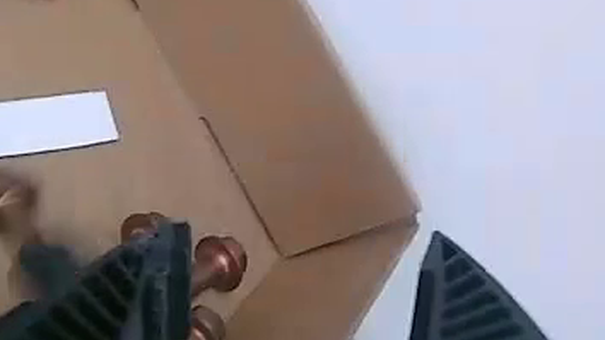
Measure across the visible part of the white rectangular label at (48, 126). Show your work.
Physical size: about 1.9 cm
Edge pixels: (45, 96), (52, 152)
Size in the image = sqrt((52 - 45)^2 + (152 - 96)^2) = 56 px
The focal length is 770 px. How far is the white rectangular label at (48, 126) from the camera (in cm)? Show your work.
Distance from the camera = focal length * physical size / size in the image = 770 * 1.9 / 56 = 26.1 cm
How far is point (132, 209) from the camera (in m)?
0.266
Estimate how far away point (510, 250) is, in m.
0.294
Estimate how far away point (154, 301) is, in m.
0.114
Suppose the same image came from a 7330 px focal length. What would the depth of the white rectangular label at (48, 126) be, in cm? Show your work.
Distance from the camera = focal length * physical size / size in the image = 7330 * 1.9 / 56 = 248.7 cm
